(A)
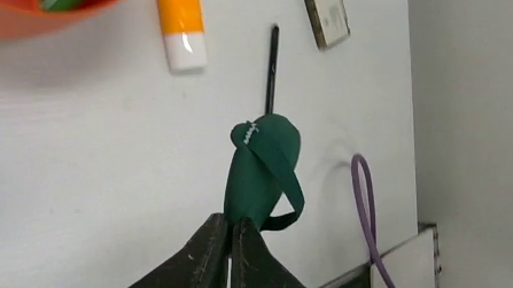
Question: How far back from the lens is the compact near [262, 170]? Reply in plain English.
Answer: The camera sees the compact near [262, 170] at a depth of 15.5cm.

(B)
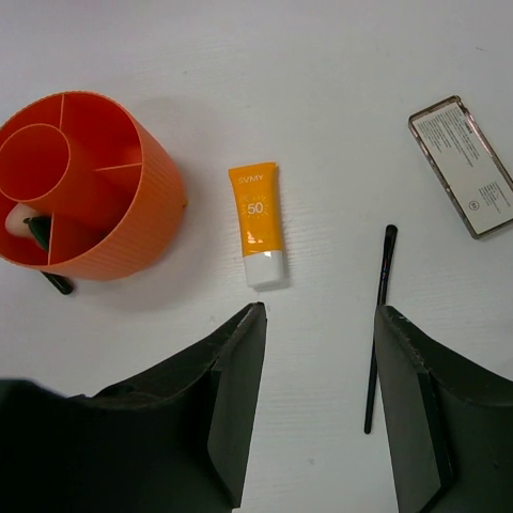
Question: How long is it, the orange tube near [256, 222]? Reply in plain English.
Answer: Based on the photo, the length of the orange tube near [256, 222] is estimated at 11.7cm.

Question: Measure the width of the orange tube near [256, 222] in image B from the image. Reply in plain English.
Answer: The breadth of the orange tube near [256, 222] in image B is about 3.7cm.

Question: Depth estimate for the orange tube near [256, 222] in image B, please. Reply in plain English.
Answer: The camera sees the orange tube near [256, 222] in image B at a depth of 37.6cm.

